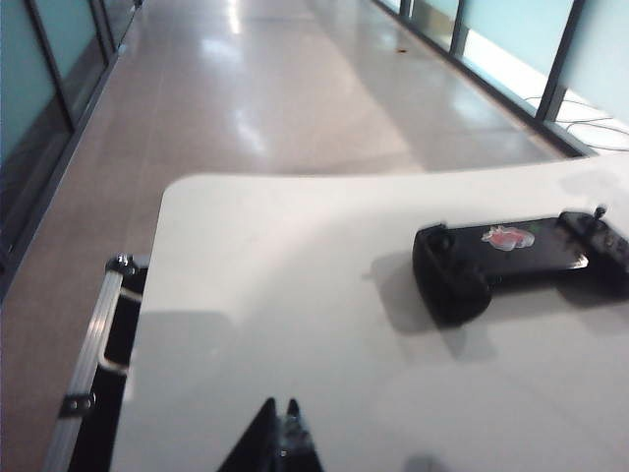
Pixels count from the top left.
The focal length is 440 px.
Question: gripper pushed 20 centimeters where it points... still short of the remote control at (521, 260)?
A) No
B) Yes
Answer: B

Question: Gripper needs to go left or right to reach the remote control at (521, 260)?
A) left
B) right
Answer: B

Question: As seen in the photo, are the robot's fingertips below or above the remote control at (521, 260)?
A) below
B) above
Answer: A

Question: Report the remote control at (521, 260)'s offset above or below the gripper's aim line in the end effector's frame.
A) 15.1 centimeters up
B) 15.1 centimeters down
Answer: B

